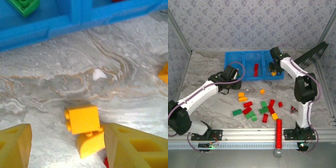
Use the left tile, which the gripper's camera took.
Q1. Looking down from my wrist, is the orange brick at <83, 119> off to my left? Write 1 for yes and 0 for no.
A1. 0

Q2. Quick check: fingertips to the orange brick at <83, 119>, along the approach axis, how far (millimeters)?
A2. Close to 89mm.

